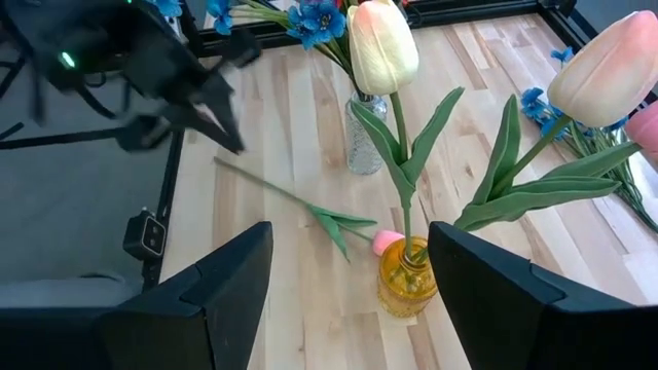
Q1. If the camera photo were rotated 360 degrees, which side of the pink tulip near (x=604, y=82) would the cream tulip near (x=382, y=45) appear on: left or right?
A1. Left.

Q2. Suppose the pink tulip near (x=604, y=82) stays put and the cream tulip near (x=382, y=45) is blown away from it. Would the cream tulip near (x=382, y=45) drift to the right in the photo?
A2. No.

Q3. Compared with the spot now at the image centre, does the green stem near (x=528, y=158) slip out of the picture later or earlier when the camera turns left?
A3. Earlier.

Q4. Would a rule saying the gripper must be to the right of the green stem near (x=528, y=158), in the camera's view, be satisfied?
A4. No.

